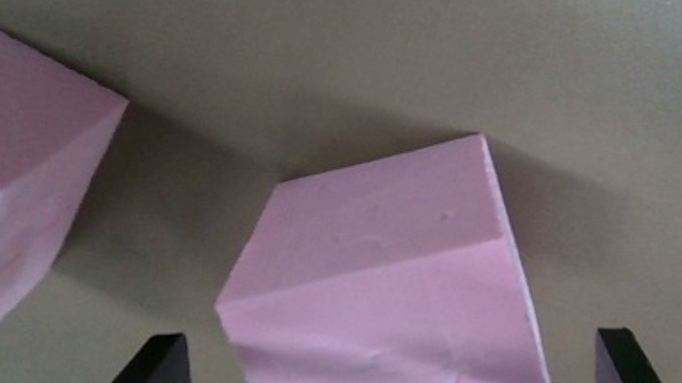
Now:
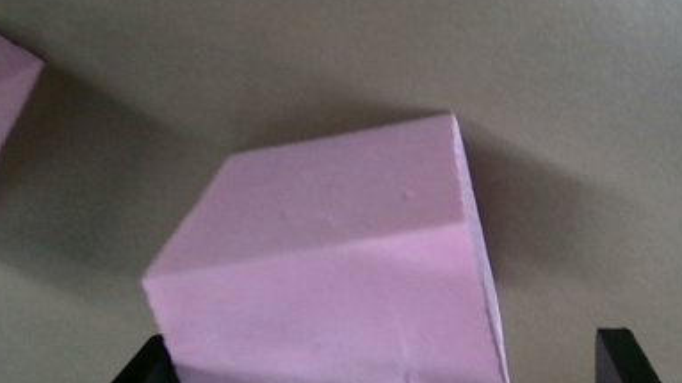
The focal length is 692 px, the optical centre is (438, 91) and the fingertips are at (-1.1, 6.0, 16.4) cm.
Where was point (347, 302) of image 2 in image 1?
[404, 316]
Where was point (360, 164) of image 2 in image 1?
[405, 186]
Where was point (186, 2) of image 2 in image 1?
[254, 39]
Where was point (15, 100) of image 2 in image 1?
[104, 138]
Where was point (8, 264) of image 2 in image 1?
[97, 288]
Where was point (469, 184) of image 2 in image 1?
[500, 199]
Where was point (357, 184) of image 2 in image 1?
[404, 205]
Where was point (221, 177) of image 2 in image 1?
[273, 207]
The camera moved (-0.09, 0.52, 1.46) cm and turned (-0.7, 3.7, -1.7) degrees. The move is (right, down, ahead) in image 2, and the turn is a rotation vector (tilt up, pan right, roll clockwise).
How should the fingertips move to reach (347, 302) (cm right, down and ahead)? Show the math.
In image 1: (404, 316)
Lens distortion: small
Without the rotation = (404, 316) rotated by (0.7, -3.7, 1.7) degrees = (353, 306)
Disparity in x = 353 - 347 = 6 px, too small to triangulate
Estimated depth ≈ 12.7 cm
Right of the camera = (x - centre x) × depth / focal length = (347 - 438) × 12.7 / 692 = -1.7 cm
Down from the camera = (y - centre y) × depth / focal length = (302 - 91) × 12.7 / 692 = 3.9 cm
Offset = (right, down, depth) - fingertips = (-1.7, 3.9, 12.7) - (-1.1, 6.0, 16.4) = (-0.6, -2.1, -3.7) cm
Is that point where the fingertips would close? no
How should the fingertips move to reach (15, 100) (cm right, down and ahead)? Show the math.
In image 1: (104, 138)
Lens distortion: small
Without the rotation = (104, 138) rotated by (0.7, -3.7, 1.7) degrees = (46, 120)
Disparity in x = 46 - 15 = 31 px
Pixels from centre = 46 - 438 = -392 px
Depth = (focal length × move right - pixels from centre × move ahead) / disparity = (692 × (-0.09) - (-392) × 1.46) / 31 = (-62.28 - (-572.32)) / 31 = 510.04 / 31 = 16.5 cm
Right of the camera = (x - centre x) × depth / focal length = (15 - 438) × 16.5 / 692 = -10.1 cm
Down from the camera = (y - centre y) × depth / focal length = (100 - 91) × 16.5 / 692 = 0.2 cm
Offset = (right, down, depth) - fingertips = (-10.1, 0.2, 16.5) - (-1.1, 6.0, 16.4) = (-9.0, -5.8, 0.1) cm
Is that point where the fingertips would close? no
